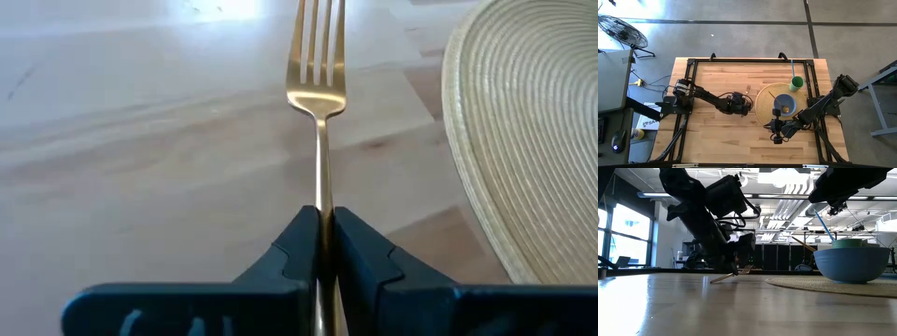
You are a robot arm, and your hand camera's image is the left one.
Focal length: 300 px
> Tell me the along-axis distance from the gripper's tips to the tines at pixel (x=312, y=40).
Roughly 6.0 cm.
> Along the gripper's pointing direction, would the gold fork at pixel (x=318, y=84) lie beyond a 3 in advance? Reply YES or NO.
NO
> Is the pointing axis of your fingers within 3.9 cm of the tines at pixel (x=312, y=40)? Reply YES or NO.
NO
